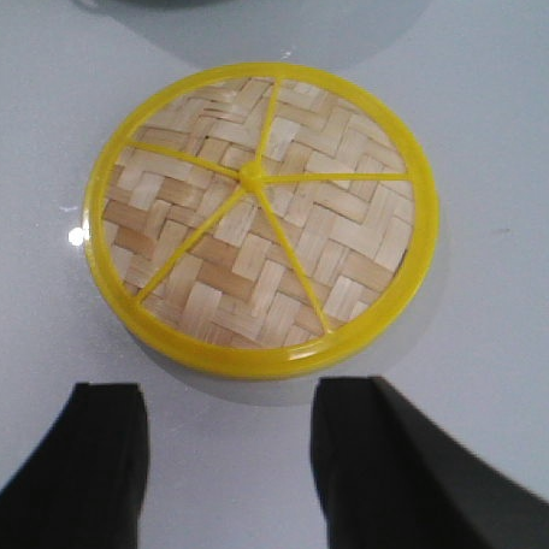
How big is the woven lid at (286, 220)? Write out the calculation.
Physical size ≈ 22.0 cm
Endpoints: (84, 220), (436, 220)
Size in pixels = 436 − 84 = 352 px
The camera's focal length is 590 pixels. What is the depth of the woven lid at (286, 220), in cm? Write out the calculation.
Distance from the camera = focal length × physical size / size in pixels = 590 × 22.0 / 352 = 36.9 cm
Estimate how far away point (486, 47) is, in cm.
43.7
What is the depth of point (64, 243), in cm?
39.9
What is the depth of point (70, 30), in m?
0.478
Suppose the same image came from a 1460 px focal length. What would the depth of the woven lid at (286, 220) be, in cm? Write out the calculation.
Distance from the camera = focal length × physical size / size in pixels = 1460 × 22.0 / 352 = 91.2 cm
